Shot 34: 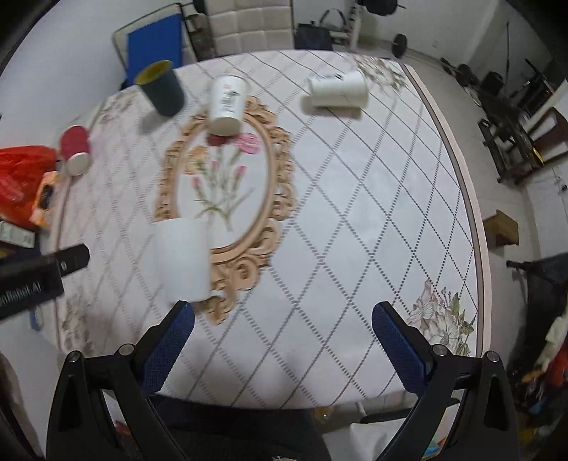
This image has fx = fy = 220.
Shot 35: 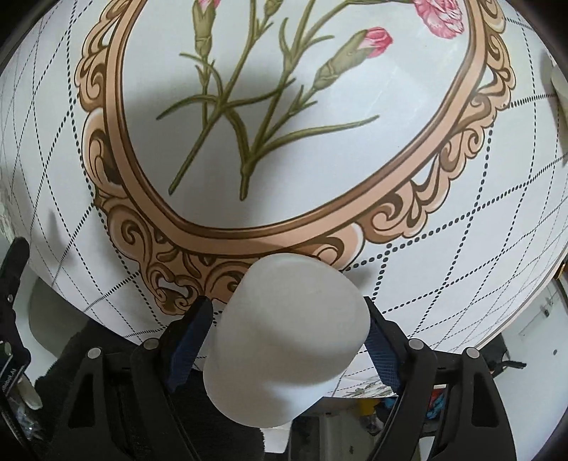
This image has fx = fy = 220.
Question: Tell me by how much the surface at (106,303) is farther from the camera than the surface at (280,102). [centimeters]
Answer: 9.0 centimetres.

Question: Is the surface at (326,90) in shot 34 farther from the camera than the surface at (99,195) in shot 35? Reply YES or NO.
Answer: YES.

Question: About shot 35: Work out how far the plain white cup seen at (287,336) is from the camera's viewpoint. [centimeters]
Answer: 7.8 centimetres.

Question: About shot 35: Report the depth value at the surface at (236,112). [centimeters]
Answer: 7.6 centimetres.

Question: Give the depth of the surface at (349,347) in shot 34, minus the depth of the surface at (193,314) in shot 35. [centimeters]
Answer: 14.9 centimetres.

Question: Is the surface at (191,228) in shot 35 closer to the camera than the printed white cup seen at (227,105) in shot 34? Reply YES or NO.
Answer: YES.

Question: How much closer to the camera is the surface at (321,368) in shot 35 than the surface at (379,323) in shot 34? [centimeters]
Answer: 2.3 centimetres.

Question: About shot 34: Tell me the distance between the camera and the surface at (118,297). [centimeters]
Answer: 26.7 centimetres.

